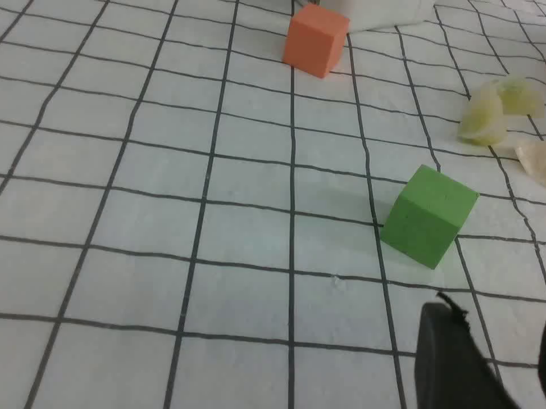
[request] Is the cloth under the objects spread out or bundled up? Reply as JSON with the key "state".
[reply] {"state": "spread out"}
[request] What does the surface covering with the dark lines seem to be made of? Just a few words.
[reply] White fabric
[request] i need the depth for the orange cube near 316,39
Report lengths in cm. Answer in JSON.
[reply] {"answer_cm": 37.2}
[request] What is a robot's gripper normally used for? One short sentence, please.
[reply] It is used for grasping and moving objects.
